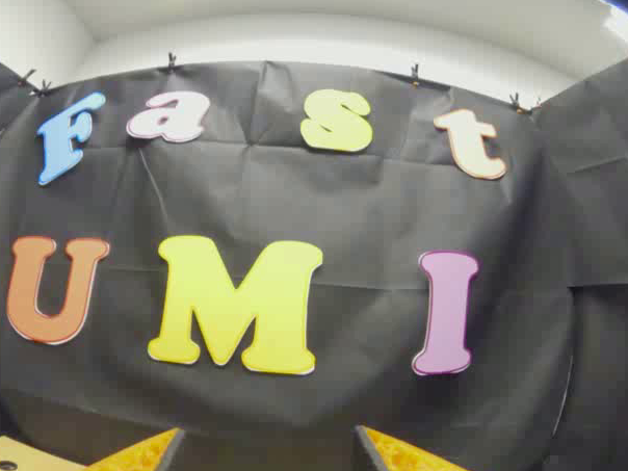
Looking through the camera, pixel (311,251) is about 73 cm away.
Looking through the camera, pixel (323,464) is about 57 cm away.
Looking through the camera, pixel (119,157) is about 78 cm away.
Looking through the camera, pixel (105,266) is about 66 cm away.
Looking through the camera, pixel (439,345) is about 68 cm away.
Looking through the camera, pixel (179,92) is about 89 cm away.
